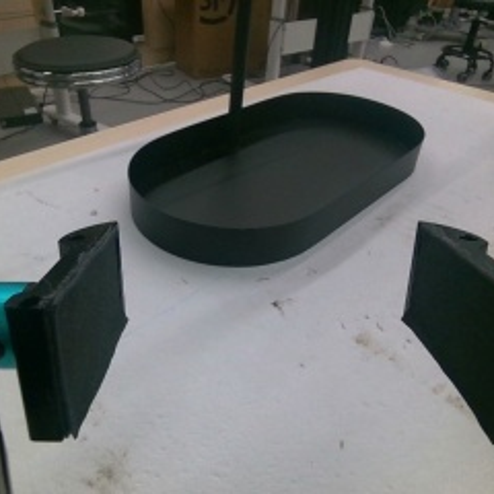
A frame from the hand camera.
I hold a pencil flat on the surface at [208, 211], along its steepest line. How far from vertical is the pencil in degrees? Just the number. 89
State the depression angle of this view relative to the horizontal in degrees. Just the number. 37
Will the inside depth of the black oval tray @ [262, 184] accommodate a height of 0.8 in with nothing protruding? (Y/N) Y
